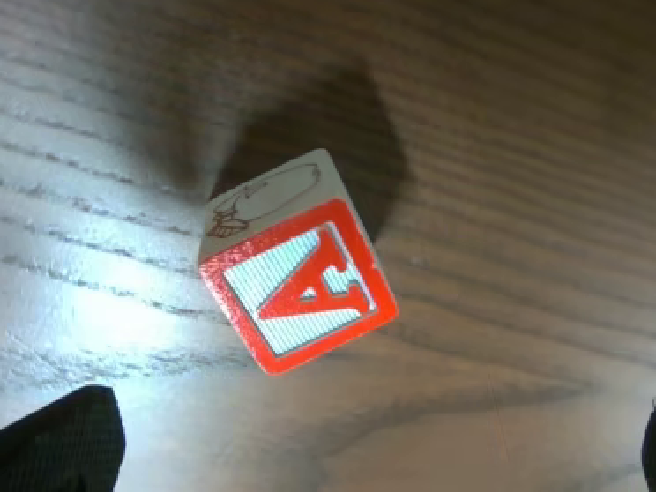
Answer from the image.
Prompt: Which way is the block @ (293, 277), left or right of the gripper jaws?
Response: left

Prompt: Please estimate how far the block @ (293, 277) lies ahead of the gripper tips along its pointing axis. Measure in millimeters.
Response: 21

